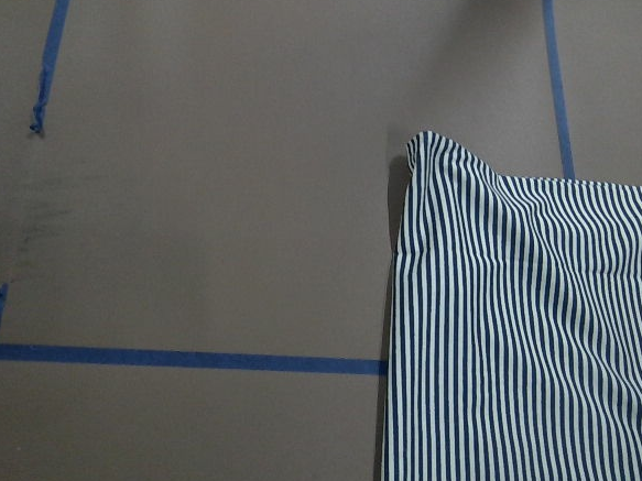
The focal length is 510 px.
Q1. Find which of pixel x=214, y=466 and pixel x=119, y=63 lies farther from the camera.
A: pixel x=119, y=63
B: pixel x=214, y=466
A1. A

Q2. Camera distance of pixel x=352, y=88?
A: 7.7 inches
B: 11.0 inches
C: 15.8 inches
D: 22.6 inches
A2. C

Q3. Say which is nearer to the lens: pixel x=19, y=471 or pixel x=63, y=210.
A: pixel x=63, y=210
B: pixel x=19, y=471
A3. B

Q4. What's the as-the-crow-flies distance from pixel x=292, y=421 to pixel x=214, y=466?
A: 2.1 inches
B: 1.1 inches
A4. A

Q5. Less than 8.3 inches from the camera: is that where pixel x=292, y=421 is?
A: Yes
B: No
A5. B

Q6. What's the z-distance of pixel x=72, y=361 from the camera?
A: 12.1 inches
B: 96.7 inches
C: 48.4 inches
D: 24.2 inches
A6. A

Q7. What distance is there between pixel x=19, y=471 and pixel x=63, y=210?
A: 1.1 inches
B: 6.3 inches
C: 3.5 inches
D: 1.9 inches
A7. B

